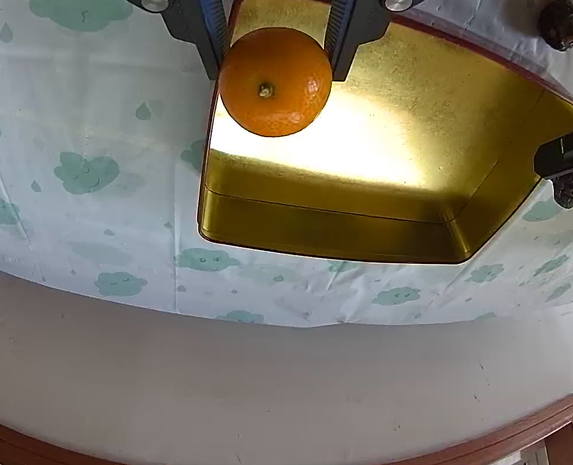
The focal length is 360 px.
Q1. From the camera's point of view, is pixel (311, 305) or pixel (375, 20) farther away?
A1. pixel (311, 305)

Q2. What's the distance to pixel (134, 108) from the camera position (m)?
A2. Estimated at 0.216 m.

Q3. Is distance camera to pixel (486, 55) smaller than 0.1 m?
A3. No.

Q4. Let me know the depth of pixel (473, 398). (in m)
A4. Maybe 0.605 m.

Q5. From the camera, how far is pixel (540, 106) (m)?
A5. I'd say 0.216 m.

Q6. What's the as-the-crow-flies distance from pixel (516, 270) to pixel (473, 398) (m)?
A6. It comes to 0.332 m.

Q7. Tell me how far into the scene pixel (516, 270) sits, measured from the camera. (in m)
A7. 0.441 m or so.

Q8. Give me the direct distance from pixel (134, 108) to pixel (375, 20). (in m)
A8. approx 0.190 m

